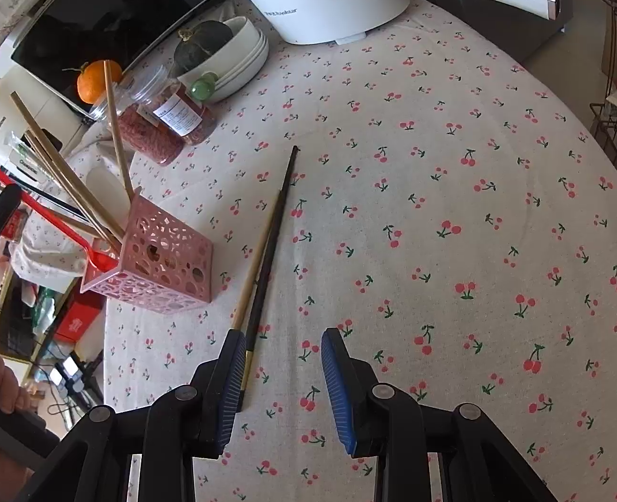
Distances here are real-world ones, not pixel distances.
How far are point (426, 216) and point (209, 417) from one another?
0.187 meters

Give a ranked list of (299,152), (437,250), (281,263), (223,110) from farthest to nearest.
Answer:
(223,110) → (299,152) → (281,263) → (437,250)

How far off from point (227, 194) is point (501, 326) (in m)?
0.278

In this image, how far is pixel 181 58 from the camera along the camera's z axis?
331mm

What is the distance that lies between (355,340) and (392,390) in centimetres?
11.0

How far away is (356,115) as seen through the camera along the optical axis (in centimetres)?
26.7

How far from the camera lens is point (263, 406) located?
195 mm

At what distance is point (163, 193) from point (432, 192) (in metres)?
0.333

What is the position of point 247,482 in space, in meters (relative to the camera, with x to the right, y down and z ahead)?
(-0.043, 0.178, 0.171)

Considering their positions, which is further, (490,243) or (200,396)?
(490,243)

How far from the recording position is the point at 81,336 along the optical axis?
2.928 ft

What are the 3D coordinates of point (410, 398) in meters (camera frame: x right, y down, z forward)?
(0.031, 0.043, 0.076)

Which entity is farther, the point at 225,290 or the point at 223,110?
the point at 223,110

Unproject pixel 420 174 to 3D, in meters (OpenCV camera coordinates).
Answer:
(0.089, -0.060, 0.214)

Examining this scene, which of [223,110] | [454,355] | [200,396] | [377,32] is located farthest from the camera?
[223,110]

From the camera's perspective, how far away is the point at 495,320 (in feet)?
0.498

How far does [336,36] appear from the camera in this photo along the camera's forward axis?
0.311m

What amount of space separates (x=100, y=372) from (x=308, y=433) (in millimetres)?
927

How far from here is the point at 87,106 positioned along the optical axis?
402 mm

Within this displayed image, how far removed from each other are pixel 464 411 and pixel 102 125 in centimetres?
70.1

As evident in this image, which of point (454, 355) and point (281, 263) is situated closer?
point (454, 355)

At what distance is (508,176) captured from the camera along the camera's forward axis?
17.9 cm

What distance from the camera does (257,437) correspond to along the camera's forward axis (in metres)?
0.186
